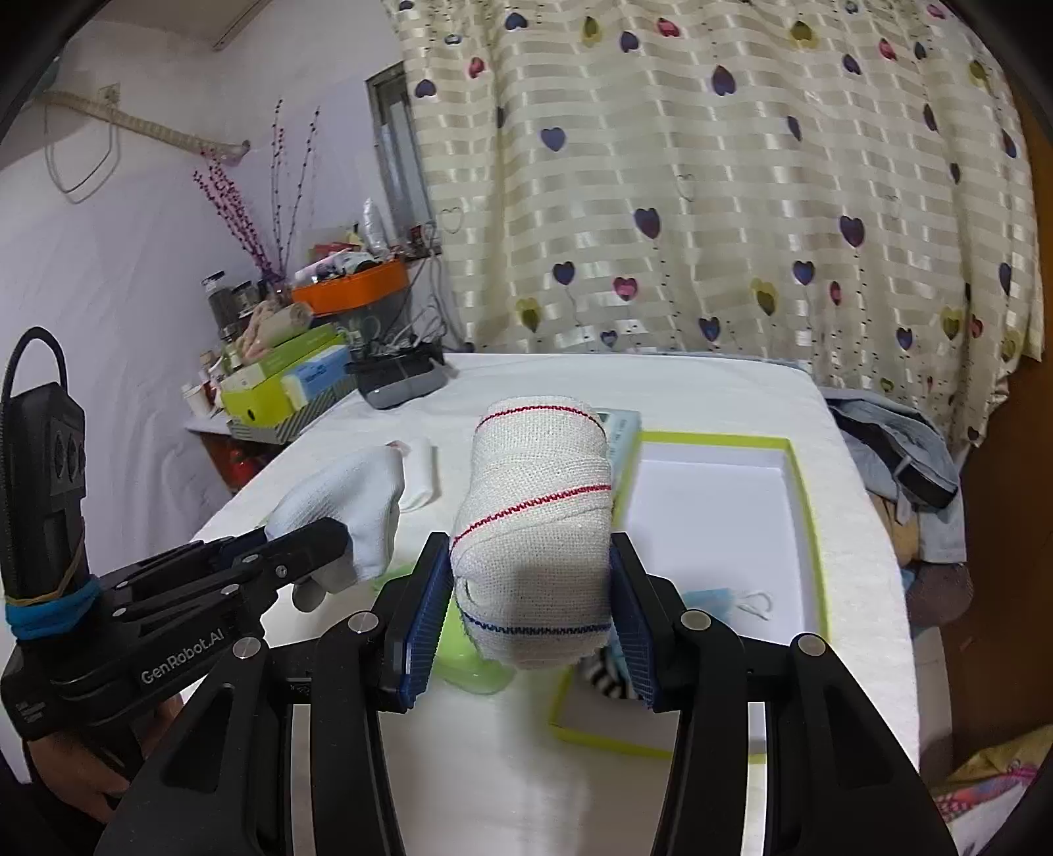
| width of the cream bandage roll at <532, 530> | 4.2 centimeters |
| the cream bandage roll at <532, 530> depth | 10.0 centimeters |
